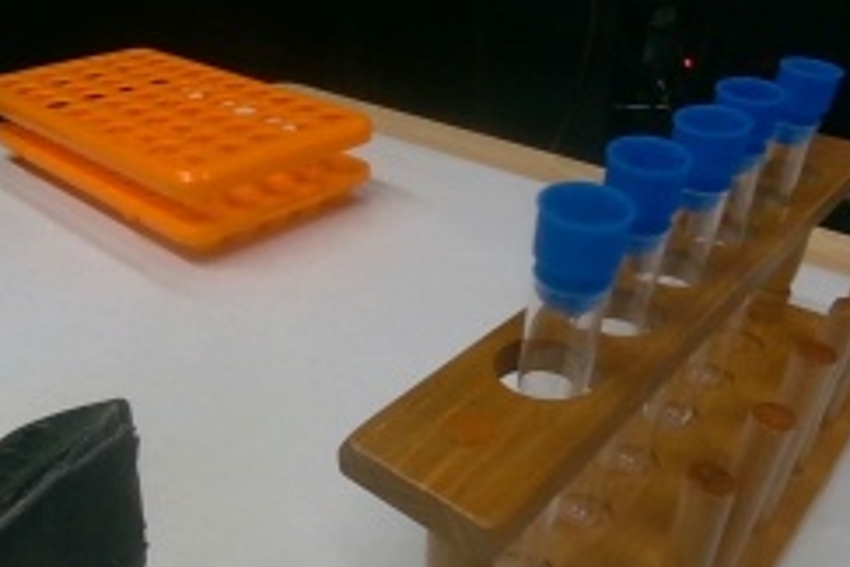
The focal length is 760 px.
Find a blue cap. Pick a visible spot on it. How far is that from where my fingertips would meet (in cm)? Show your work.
Where the fingertips would meet: pixel (492, 432), depth ~ 11.2 cm
Blue cap: pixel (648, 162), depth ~ 15.2 cm
Forward = object depth - fingertip depth = 15.2 - 11.2 = 4.0 cm
Right of the fingertips ~ 3.4 cm
Down from the fingertips ~ -5.2 cm
Distance = sqrt(forward**2 + right**2 + down**2) = sqrt(4.0**2 + 3.4**2 + (-5.2)**2) = 7.4 cm
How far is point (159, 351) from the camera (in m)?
0.315
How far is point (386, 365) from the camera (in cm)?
30.8
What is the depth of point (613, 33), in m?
1.462
